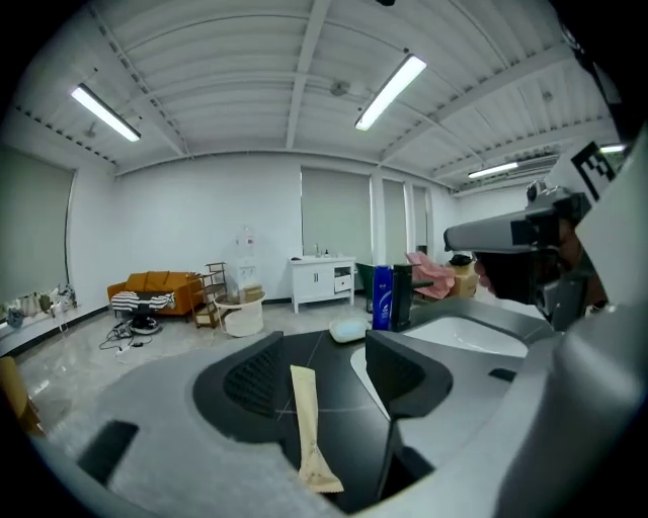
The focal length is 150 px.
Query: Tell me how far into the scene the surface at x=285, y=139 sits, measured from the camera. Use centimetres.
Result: 229.9 cm
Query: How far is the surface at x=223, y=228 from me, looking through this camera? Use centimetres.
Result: 233.7 cm
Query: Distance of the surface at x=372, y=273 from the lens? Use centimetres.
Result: 260.0 cm
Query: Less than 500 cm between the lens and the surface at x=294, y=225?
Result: yes
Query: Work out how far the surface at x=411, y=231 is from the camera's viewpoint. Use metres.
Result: 3.461 m
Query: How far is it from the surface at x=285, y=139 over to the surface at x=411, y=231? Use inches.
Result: 135.2 in
